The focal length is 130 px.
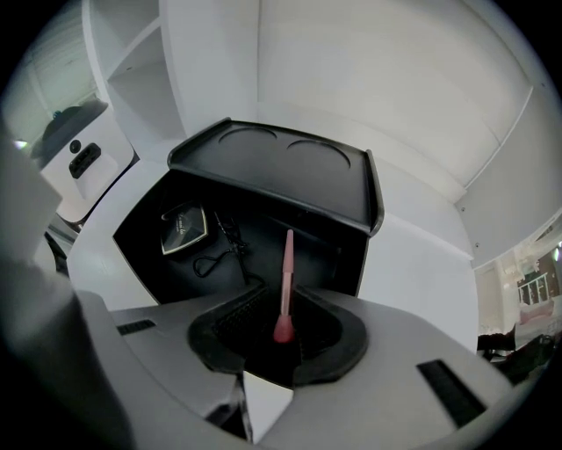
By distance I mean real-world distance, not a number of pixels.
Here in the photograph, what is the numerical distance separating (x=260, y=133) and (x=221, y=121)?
0.245ft

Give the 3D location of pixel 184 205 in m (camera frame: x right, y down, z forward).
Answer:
(-0.127, -0.022, 0.152)

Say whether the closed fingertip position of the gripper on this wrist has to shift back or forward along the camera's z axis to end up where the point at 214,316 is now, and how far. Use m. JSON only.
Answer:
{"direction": "back", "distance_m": 0.058}

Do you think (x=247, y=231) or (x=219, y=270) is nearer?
(x=219, y=270)

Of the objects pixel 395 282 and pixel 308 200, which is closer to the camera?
pixel 308 200

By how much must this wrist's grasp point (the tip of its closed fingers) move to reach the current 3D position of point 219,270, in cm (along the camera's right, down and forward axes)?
(-6.2, 0.1, 2.8)

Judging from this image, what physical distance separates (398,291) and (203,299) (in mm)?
220

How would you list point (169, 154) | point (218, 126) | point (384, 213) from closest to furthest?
point (384, 213) → point (169, 154) → point (218, 126)

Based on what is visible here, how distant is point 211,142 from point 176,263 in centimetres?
16.4

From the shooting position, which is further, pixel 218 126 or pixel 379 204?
pixel 218 126

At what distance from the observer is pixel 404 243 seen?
6.77 inches

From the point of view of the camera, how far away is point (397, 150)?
0.247m

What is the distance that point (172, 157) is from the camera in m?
0.127

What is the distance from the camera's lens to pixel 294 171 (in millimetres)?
132

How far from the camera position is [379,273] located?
147 mm

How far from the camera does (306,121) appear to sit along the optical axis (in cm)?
28.7

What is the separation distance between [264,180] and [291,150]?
65 millimetres

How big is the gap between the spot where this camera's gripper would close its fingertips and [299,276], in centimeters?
3.8

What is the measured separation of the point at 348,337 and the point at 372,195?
0.400 ft

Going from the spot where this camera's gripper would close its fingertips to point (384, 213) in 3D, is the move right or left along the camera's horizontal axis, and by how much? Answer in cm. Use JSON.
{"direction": "right", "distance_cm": 9.4}

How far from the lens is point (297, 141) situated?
0.547 ft

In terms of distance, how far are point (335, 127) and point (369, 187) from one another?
24.7 cm

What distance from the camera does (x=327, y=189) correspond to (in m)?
0.122

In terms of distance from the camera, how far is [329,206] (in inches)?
4.38

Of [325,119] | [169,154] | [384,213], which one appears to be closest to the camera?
[384,213]

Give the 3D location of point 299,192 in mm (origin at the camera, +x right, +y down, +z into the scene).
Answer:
(16, -26, 117)

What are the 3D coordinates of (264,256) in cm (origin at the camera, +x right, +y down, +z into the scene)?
(-1.9, 3.9, 14.5)
